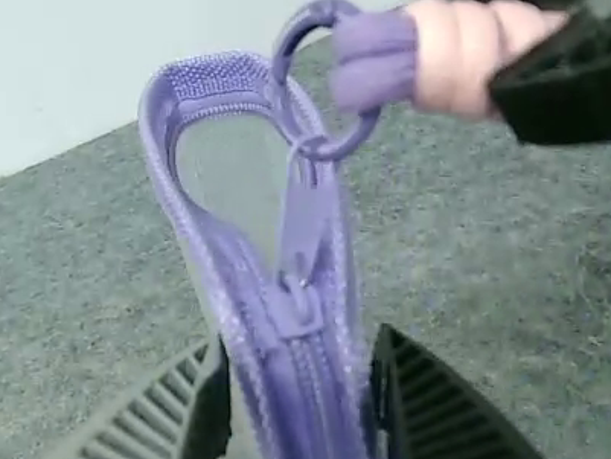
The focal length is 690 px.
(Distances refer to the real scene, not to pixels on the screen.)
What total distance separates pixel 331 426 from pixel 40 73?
1.586ft

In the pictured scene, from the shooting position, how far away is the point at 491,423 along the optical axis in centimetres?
10.6

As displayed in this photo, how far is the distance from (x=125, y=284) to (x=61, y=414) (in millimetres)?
96

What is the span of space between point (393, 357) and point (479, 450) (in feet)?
0.098

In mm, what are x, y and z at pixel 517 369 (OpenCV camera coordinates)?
(106, 70, 348)

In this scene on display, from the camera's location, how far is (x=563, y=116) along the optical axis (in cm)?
9.2

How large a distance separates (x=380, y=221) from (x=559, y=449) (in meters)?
0.181

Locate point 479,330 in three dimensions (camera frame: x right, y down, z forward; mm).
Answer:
(93, 54, 370)

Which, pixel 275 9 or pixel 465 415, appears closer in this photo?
pixel 465 415

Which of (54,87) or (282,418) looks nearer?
(282,418)

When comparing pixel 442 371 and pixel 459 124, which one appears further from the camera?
pixel 459 124

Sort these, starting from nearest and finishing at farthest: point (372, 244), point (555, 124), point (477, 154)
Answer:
point (555, 124)
point (372, 244)
point (477, 154)

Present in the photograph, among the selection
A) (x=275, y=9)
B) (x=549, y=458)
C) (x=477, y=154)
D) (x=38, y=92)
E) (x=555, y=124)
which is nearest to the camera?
(x=555, y=124)

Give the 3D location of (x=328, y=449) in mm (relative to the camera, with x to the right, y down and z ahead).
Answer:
(4, 41, 127)

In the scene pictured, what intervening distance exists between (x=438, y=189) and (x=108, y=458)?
39.0 cm

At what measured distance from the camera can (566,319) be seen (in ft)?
1.207

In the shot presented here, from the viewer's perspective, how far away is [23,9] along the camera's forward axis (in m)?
0.504

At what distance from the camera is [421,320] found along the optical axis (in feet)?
1.246

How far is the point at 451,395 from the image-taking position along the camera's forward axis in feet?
0.375

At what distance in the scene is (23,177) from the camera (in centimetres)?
54.9

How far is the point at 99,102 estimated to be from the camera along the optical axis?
0.570 meters

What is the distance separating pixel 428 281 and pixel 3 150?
0.357 metres

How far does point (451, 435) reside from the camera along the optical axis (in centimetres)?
10.3
